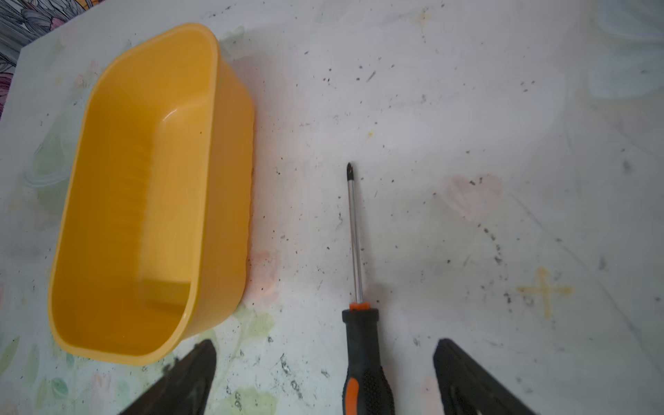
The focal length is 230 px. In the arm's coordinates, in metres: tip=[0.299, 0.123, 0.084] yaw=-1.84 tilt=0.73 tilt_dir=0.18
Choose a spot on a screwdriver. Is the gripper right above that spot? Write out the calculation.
Screwdriver: at (367, 392)
Going straight down, the gripper lands at: (360, 313)
Error right in the image: about 0.005 m
Error up in the image: about -0.041 m
Image right, in the arm's axes = (cos(yaw), sin(yaw)) = (cos(-1.84), sin(-1.84)) = (-0.266, -0.964)
Image up, in the arm's axes = (-sin(yaw), cos(yaw)) = (0.964, -0.266)
Move = error right * image right + error up * image up = 0.005 * (-0.266, -0.964) + (-0.041) * (0.964, -0.266) = (-0.041, 0.006) m
Goal = tip + move = (0.299, 0.123) + (-0.041, 0.006) = (0.258, 0.129) m
Distance to move = sqrt((-0.041)^2 + 0.006^2) = 0.041 m
Lined up (within 0.02 m)? 0.041 >= 0.02, so no
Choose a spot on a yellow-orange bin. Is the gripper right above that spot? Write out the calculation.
Yellow-orange bin: at (148, 274)
Going straight down, the gripper lands at: (360, 313)
Error right in the image: about -0.227 m
Error up in the image: about 0.020 m
Image right, in the arm's axes = (cos(yaw), sin(yaw)) = (cos(-1.84), sin(-1.84)) = (-0.266, -0.964)
Image up, in the arm's axes = (-sin(yaw), cos(yaw)) = (0.964, -0.266)
Move = error right * image right + error up * image up = -0.227 * (-0.266, -0.964) + 0.020 * (0.964, -0.266) = (0.080, 0.214) m
Goal = tip + move = (0.299, 0.123) + (0.080, 0.214) = (0.379, 0.337) m
Distance to move = sqrt(0.080^2 + 0.214^2) = 0.228 m
Lined up (within 0.02 m)? 0.228 >= 0.02, so no
